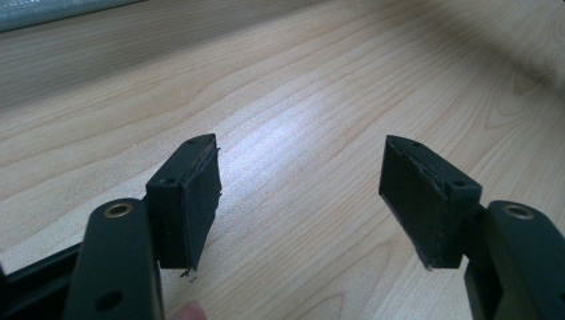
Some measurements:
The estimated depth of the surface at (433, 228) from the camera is 7.8 cm.
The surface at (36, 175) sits 11.8 cm from the camera.
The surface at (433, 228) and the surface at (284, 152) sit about 9.2 cm from each other.
